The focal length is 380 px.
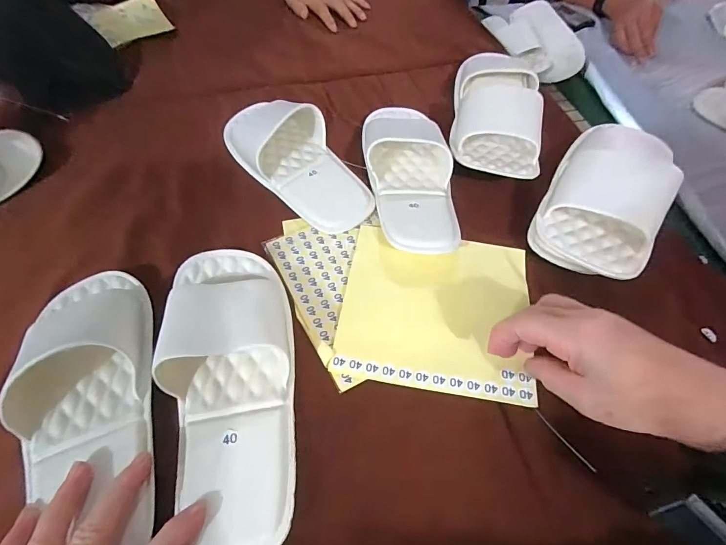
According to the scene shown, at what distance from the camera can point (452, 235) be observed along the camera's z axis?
0.365 meters

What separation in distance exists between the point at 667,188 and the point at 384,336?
297 millimetres

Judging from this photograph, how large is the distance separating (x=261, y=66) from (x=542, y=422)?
588 millimetres

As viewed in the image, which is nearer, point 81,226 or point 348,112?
point 81,226

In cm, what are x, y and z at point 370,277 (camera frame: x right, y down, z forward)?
(0.7, 0.5, 35.4)

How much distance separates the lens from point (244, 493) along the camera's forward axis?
25.0 cm

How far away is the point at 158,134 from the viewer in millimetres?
479

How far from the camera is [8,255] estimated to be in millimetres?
385

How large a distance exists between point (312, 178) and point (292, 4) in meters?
0.424

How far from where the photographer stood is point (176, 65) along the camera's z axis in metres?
0.554

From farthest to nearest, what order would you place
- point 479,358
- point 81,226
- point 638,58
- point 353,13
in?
point 638,58 > point 353,13 > point 81,226 > point 479,358

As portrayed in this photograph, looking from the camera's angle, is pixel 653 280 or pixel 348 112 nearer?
pixel 653 280

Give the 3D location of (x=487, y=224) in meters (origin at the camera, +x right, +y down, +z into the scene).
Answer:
(0.134, -0.052, 0.407)

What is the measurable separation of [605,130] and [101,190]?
0.599 m

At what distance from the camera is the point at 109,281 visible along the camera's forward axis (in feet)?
1.107

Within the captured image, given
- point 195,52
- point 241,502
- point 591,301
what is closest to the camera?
point 241,502

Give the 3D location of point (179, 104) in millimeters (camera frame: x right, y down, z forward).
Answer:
(-247, -226, 508)

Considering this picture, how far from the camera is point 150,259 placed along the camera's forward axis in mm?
368

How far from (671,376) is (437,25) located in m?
0.610

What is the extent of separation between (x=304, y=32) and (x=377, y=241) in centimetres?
44.6

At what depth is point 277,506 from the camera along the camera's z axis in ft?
0.814

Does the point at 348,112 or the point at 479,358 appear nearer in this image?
the point at 479,358

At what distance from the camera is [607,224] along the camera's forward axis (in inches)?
14.44
